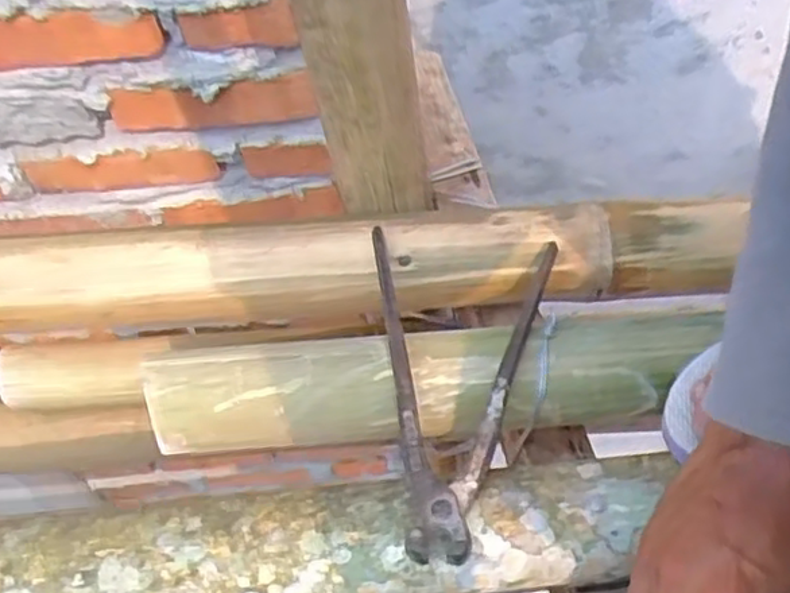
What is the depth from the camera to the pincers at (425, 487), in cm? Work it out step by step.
Opposite edges: (375, 226), (459, 564)
Physical size across the view ≈ 19.8 cm
Apparent size = √((459 - 375)² + (564 - 226)²) = 348 px
Focal length ≈ 840 px
Distance from the camera = focal length · physical size / apparent size = 840 · 19.8 / 348 = 47.8 cm
